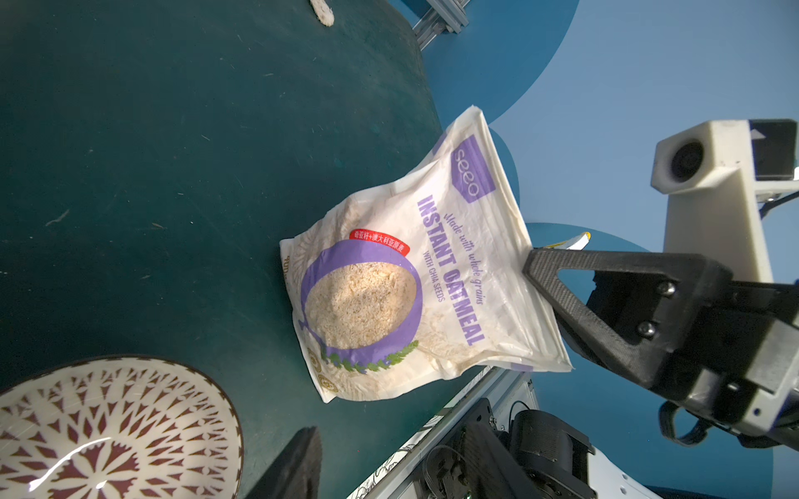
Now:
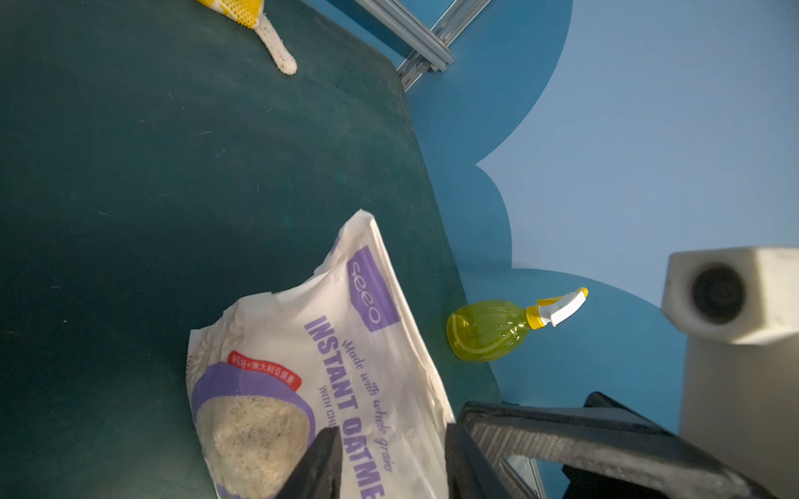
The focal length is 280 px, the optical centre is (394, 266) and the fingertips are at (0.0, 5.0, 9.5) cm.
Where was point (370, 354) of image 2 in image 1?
[468, 220]
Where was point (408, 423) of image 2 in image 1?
[498, 265]
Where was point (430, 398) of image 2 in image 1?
[517, 237]
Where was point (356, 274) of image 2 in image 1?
[461, 159]
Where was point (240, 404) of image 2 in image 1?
[359, 270]
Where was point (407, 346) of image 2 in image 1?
[501, 205]
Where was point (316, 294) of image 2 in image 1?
[426, 177]
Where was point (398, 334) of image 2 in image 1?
[493, 199]
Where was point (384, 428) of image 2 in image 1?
[478, 271]
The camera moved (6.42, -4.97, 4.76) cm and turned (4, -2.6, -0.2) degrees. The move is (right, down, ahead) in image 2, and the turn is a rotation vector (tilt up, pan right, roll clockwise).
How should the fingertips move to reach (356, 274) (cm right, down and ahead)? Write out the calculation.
In image 1: (461, 159)
Lens distortion: small
With the camera's turn undone = (461, 159) rotated by (-4, 2.6, 0.2) degrees = (473, 180)
Shift in x = 473 - 356 = 117 px
Pixels from centre = 473 - 394 = 79 px
Depth = (focal length * move right - pixels from centre * move ahead) / shift = (280 * 6.42 - 79 * 4.76) / 117 = (1797.6 - 376.04) / 117 = 1421.56 / 117 = 12.2 cm
Right of the camera = (x - centre x) * depth / focal length = (356 - 394) * 12.2 / 280 = -1.7 cm
Down from the camera = (y - centre y) * depth / focal length = (274 - 266) * 12.2 / 280 = 0.3 cm
Offset = (right, down, depth) - fingertips = (-1.7, 0.3, 12.2) - (0.0, 5.0, 9.5) = (-1.7, -4.7, 2.7) cm
Would closing now pinch that exact spot? no
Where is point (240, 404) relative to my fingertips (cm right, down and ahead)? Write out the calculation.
In image 1: (359, 270)
Lens distortion: small
With the camera's turn undone = (359, 270) rotated by (-4, 2.6, 0.2) degrees = (372, 289)
Shift in x = 372 - 240 = 132 px
Pixels from centre = 372 - 394 = -22 px
Depth = (focal length * move right - pixels from centre * move ahead) / shift = (280 * 6.42 - (-22) * 4.76) / 132 = (1797.6 - (-104.72)) / 132 = 1902.32 / 132 = 14.4 cm
Right of the camera ~ -7.9 cm
Down from the camera ~ 6.6 cm
Offset = (right, down, depth) - fingertips = (-7.9, 6.6, 14.4) - (0.0, 5.0, 9.5) = (-7.9, 1.6, 4.9) cm
Would closing now pinch that exact spot? no
